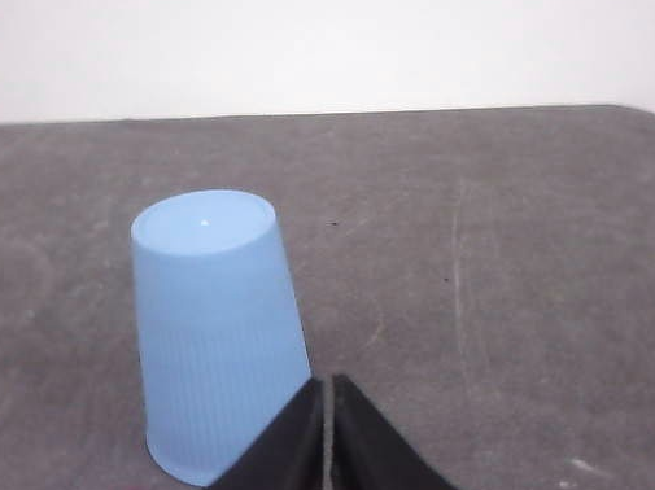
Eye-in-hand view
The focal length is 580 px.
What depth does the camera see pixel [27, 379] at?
31.8 centimetres
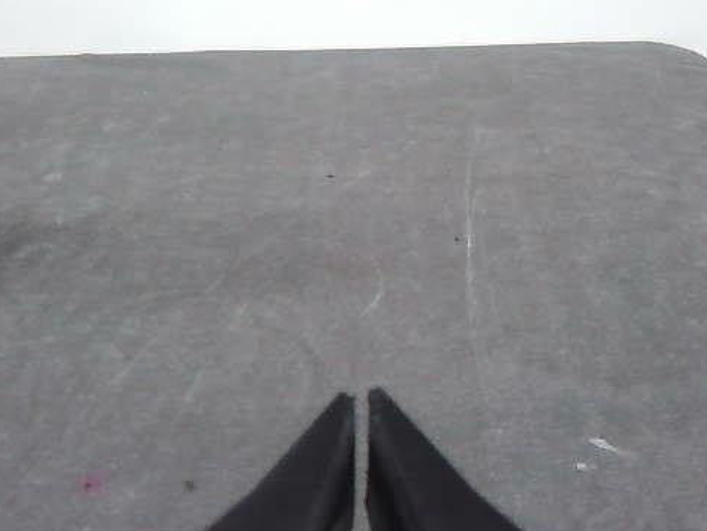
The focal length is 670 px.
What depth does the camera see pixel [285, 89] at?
60.6 centimetres
